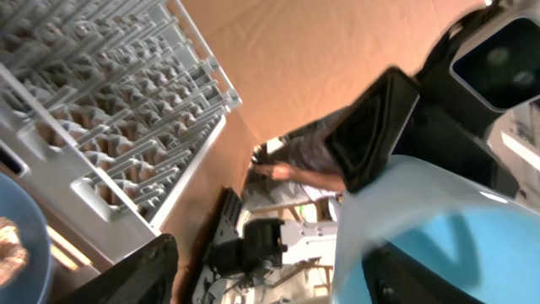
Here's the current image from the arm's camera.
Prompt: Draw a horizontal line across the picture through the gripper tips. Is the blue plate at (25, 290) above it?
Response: no

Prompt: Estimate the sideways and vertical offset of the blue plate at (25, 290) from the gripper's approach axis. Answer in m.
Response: left 0.227, down 0.153

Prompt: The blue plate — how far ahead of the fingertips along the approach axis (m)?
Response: 0.098

